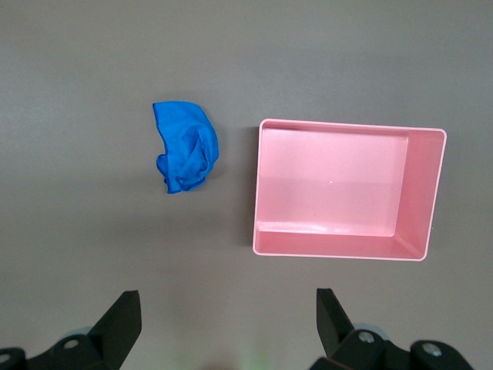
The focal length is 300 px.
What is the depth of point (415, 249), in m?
0.569
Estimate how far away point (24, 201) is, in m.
0.622
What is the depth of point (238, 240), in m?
0.644
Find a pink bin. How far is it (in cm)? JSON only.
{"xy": [347, 190], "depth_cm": 62.5}
